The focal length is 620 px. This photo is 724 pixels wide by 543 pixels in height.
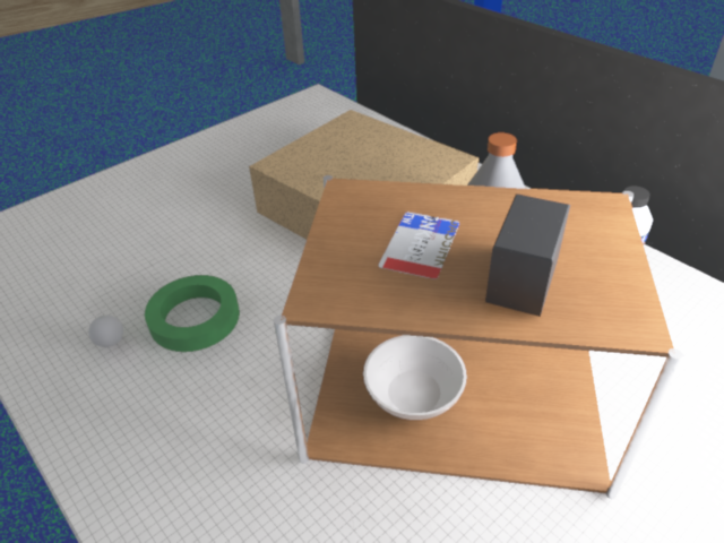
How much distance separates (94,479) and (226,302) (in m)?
0.252

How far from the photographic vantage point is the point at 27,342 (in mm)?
779

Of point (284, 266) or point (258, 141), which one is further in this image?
point (258, 141)

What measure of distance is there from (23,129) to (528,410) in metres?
2.529

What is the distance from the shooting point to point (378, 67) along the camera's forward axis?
4.307 feet

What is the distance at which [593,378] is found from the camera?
0.700 metres

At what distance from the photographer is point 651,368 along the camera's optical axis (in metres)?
0.715

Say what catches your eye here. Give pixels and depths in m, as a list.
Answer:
- block (526, 253): 0.462 m
- card (420, 246): 0.567 m
- bowl (414, 377): 0.705 m

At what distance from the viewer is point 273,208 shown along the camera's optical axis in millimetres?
931

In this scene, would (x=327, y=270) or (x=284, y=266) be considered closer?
(x=327, y=270)

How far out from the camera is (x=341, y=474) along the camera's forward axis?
0.627 meters

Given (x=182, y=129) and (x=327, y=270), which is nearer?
(x=327, y=270)

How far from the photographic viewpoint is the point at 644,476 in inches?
24.19

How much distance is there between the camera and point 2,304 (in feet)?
2.730

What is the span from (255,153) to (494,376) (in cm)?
62.1

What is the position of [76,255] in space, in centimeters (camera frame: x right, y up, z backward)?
(-41.9, 2.4, -90.6)

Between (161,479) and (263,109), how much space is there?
805 millimetres

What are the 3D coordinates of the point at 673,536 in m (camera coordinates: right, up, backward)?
(0.287, -0.244, -0.569)
